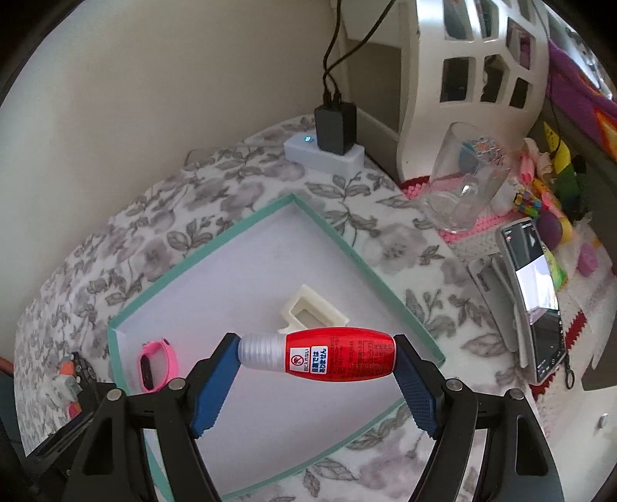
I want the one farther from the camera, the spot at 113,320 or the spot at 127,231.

spot at 127,231

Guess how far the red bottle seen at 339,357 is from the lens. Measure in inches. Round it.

4

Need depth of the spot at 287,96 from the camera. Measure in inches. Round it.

16

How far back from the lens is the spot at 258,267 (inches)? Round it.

10

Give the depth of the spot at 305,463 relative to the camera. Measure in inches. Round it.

6

